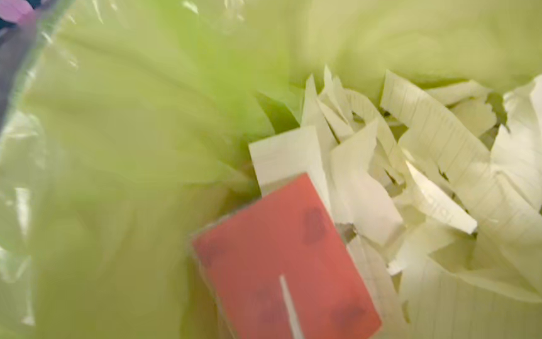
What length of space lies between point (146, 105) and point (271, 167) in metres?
0.085

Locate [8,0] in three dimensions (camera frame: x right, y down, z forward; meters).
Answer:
(-0.349, -0.212, 0.584)

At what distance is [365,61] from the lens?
0.714 ft

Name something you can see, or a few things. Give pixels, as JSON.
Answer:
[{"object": "red card", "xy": [280, 257]}, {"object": "thin white scrap", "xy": [290, 311]}]

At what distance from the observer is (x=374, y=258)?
231mm

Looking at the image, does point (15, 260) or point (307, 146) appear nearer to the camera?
point (15, 260)

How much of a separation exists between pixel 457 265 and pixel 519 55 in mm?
107

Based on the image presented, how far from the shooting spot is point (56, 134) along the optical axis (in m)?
0.137

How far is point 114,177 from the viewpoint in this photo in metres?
0.160

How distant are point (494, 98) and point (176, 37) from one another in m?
0.175

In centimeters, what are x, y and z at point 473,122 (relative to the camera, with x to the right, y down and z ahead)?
(11.1, -2.4, 22.3)

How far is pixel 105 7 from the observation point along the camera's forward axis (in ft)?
0.427

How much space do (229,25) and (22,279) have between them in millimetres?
105

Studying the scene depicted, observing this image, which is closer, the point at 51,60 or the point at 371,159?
the point at 51,60

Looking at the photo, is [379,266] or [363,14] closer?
[363,14]

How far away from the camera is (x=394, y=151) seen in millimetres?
229

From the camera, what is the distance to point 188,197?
0.196m

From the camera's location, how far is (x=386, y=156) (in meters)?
0.233
